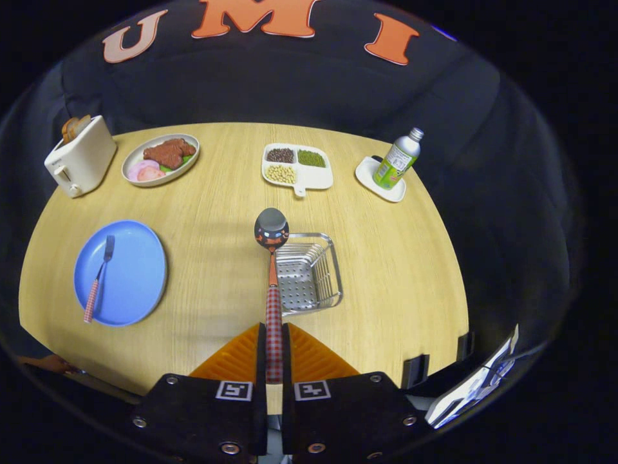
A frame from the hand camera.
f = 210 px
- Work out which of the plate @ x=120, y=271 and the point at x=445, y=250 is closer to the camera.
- Pretty sure it's the plate @ x=120, y=271.
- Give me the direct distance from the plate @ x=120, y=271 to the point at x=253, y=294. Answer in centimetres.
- It comes to 23.8 cm.
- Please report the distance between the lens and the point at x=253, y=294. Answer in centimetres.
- That's 29.4 cm.
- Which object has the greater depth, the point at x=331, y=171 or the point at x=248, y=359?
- The more distant is the point at x=331, y=171.
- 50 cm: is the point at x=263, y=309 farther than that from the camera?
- no
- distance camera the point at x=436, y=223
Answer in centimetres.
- Maybe 48.6 cm.
